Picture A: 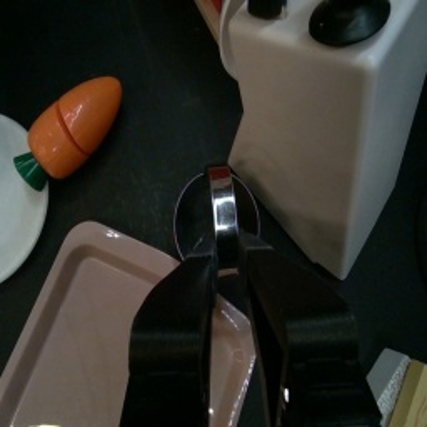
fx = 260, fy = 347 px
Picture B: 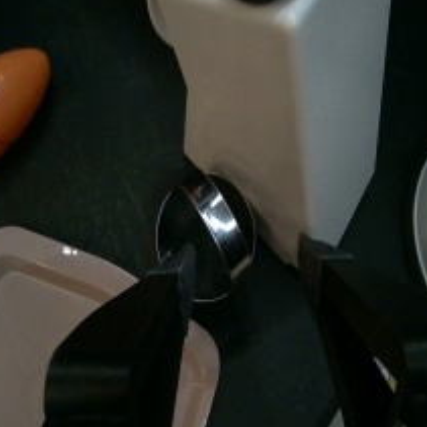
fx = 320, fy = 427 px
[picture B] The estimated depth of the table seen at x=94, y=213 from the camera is 22 cm.
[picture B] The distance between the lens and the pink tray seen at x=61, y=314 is 21 cm.
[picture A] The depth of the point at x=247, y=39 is 12 cm.
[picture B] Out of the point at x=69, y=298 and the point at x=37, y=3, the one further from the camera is the point at x=37, y=3.
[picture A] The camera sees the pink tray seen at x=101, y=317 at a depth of 20 cm.
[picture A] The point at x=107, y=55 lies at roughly 24 cm from the camera.
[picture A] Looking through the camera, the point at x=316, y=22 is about 9 cm away.
